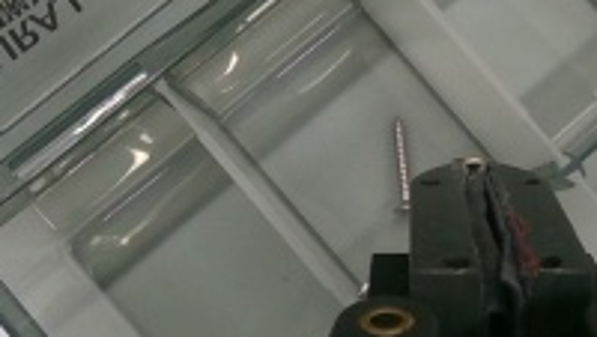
the small screw at pixel <401, 159> camera distance: 160 millimetres.
estimated depth of the surface at <428, 111>: 162 millimetres.
nearer item, the surface at <198, 314> vs the surface at <497, 96>: The surface at <497, 96>.
3D distance between the small screw at pixel <401, 159> and the surface at <428, 111>: 14 millimetres.
the surface at <374, 189> z distance from camera: 162 millimetres.
